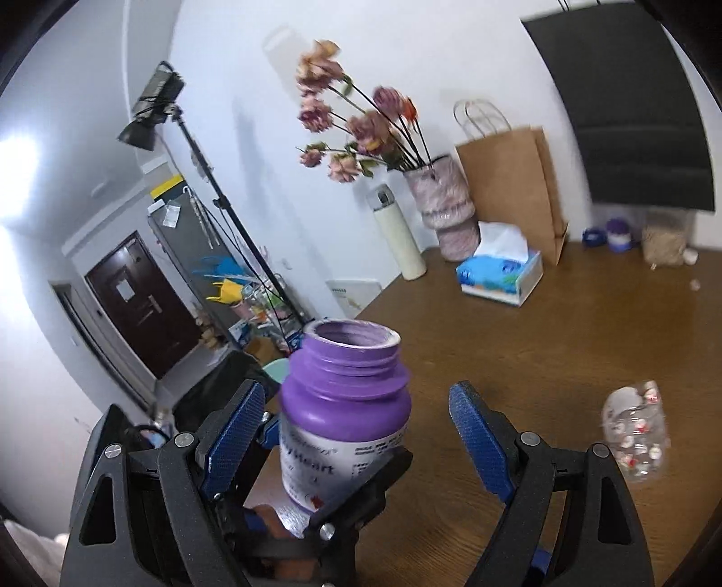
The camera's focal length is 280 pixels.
1. From where this photo was taken, how far away is the spot at pixel [496, 308]?
A. 42.9 cm
B. 27.4 cm
A
2. Say how far the spot at pixel [143, 200] is from the spot at pixel [516, 116].
A. 204.0 cm
B. 446.2 cm
C. 2134.8 cm
D. 976.0 cm
B
3. Order the spot at pixel [516, 116] and the spot at pixel [179, 374] by distance to the camera: which is closest?
A. the spot at pixel [179, 374]
B. the spot at pixel [516, 116]
B
4. Say the depth of the spot at pixel [197, 333].
A. 378.7 cm
B. 175.2 cm
A
